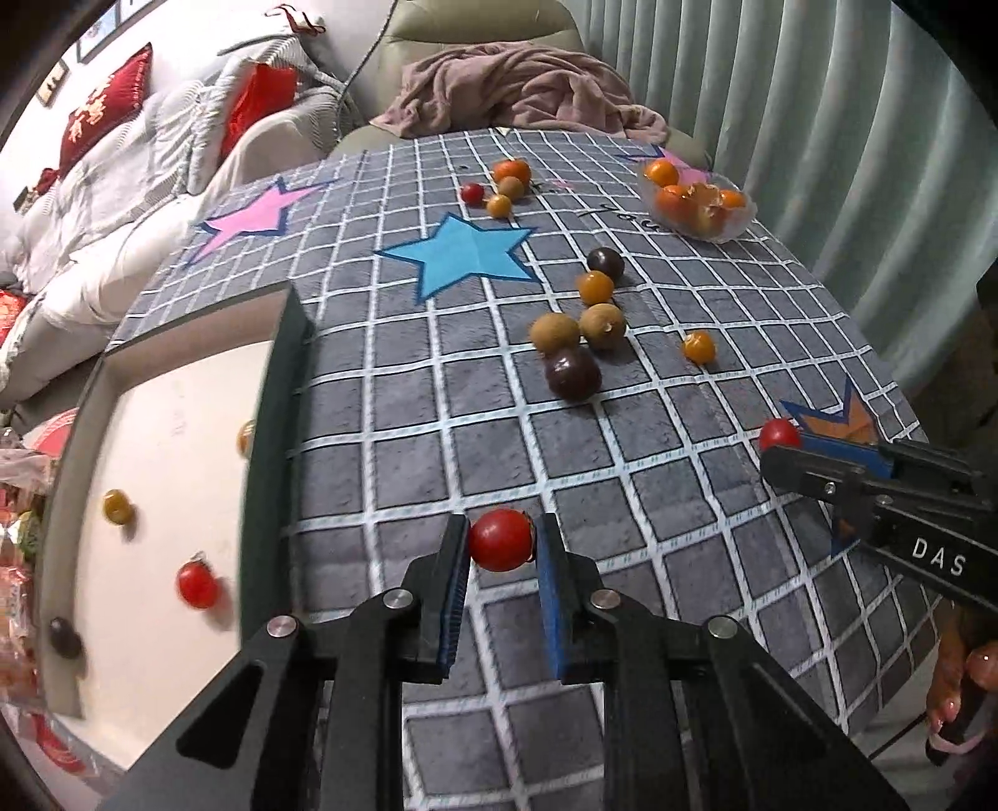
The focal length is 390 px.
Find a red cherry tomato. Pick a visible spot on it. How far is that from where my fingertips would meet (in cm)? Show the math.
Where the fingertips would meet: pixel (502, 526), depth ≈ 13.1 cm
Red cherry tomato: pixel (500, 539), depth ≈ 10.9 cm
Ahead = object depth - fingertip depth = 10.9 - 13.1 = -2.2 cm
Right of the fingertips ≈ -0.1 cm
Down from the fingertips ≈ -0.2 cm
Total distance = sqrt(ahead^2 + right^2 + down^2) = sqrt((-2.2)^2 + (-0.1)^2 + (-0.2)^2) = 2.2 cm
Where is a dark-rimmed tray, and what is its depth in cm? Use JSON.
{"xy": [284, 399], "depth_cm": 18.1}
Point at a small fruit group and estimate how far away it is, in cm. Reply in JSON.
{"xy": [502, 184], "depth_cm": 31.4}
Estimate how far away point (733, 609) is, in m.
0.13
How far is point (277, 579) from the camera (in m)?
0.14
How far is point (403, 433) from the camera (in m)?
0.18
